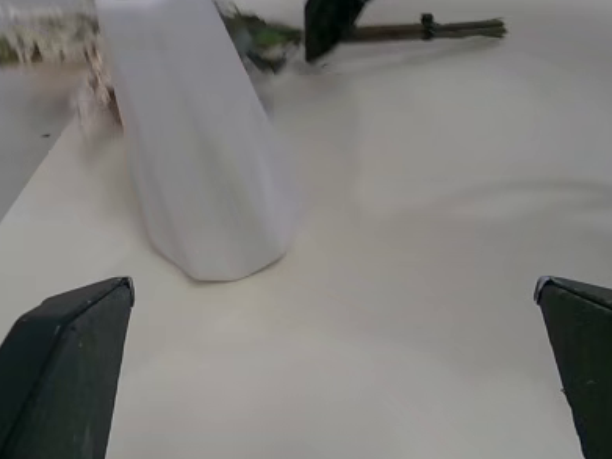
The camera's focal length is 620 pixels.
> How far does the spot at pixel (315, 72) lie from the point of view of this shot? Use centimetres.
around 44.4 cm
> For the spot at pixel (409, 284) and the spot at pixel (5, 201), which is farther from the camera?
the spot at pixel (5, 201)
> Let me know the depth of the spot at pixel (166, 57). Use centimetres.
around 24.7 cm
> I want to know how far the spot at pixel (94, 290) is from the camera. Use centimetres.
around 9.1 cm
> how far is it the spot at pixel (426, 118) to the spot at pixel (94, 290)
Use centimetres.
around 32.8 cm
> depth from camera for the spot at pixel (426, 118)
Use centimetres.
around 39.1 cm
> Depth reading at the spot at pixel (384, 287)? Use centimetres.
around 30.7 cm
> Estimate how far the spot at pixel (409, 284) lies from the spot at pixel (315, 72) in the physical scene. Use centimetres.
around 20.0 cm
